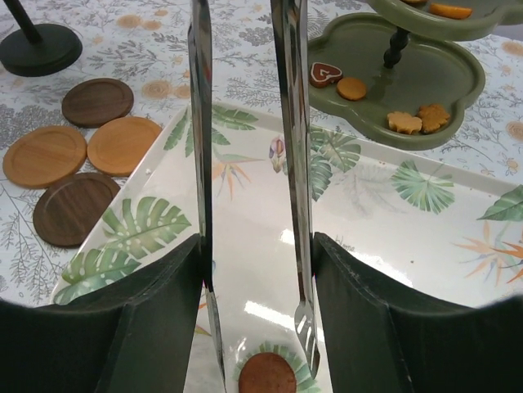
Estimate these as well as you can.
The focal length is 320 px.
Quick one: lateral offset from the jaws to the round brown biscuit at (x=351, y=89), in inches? Best guess: 4.9in to the right.
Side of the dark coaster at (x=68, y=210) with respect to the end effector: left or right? Left, judging by the image.
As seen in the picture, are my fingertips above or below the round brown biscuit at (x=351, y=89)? The fingertips appear below the round brown biscuit at (x=351, y=89) in the picture.
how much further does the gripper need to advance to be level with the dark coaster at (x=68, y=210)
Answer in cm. I'd say 12.1cm.
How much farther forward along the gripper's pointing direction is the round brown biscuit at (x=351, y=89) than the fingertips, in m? The round brown biscuit at (x=351, y=89): 0.318m.
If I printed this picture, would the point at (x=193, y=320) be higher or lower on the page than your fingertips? In the picture, the point at (x=193, y=320) appears lower than the fingertips.
